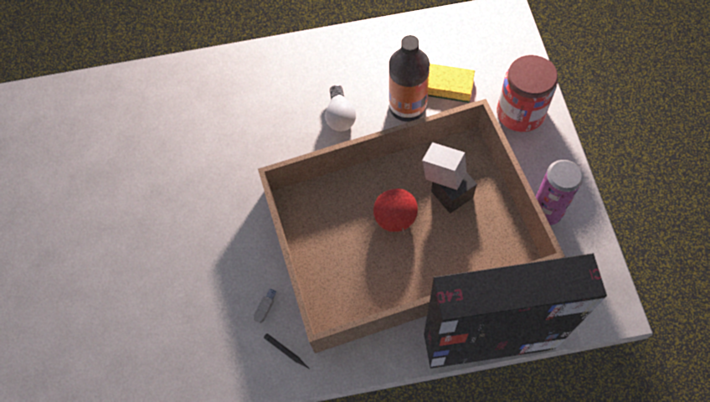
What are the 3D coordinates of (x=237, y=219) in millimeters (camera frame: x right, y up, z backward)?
(-200, -32, -1127)

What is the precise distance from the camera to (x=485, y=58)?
4.082 feet

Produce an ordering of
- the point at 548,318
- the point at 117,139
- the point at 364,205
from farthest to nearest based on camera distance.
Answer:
the point at 117,139 → the point at 364,205 → the point at 548,318

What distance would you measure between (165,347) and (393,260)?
38.4 cm

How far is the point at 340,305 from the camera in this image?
3.446 feet

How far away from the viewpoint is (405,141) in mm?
1142

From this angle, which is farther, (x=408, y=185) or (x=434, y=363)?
(x=408, y=185)

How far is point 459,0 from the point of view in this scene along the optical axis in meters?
2.092

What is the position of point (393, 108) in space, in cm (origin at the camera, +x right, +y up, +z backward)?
(6.8, 16.4, -117.7)

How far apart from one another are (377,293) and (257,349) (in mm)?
206

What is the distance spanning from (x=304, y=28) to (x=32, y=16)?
2.936 feet

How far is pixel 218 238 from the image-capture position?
3.655 ft

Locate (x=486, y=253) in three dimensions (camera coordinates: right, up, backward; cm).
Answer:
(21.2, -8.5, -107.5)

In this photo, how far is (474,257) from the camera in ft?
3.521

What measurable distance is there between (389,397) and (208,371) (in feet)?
2.213

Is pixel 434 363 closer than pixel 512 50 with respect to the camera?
Yes

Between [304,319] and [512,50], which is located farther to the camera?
[512,50]

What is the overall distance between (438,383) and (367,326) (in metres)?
0.684

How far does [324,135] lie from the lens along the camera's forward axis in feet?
3.904

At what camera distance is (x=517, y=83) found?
3.533 ft

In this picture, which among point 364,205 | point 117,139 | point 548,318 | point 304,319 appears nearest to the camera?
point 548,318

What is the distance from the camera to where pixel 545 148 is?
115.5cm

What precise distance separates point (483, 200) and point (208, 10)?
1365mm
